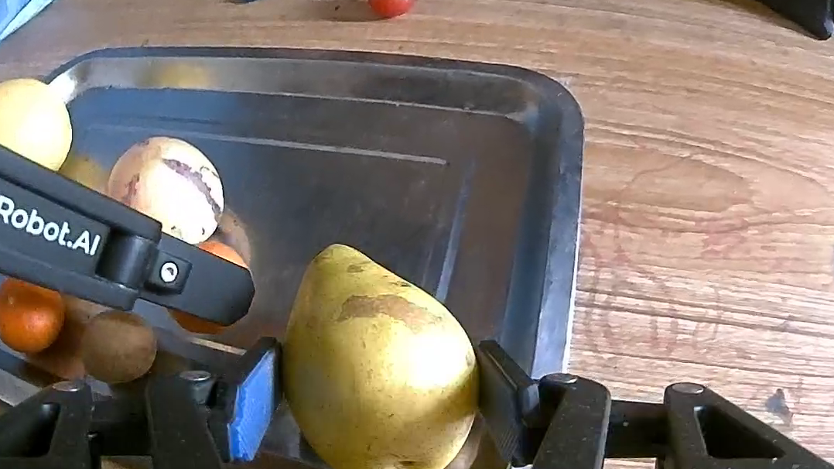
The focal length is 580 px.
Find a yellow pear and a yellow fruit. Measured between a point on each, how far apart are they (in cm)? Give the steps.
Yellow pear: pixel (378, 366), depth: about 11.8 cm
Yellow fruit: pixel (22, 114), depth: about 23.8 cm
Gap in the image plane: about 19.0 cm
Depth gap = 23.8 - 11.8 = 12.0 cm
Total distance = sqrt(gap in the image plane^2 + depth gap^2) = sqrt(19.0^2 + 12.0^2) = 22.5 cm
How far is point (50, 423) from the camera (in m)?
0.075
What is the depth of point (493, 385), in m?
0.116
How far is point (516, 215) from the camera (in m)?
0.221
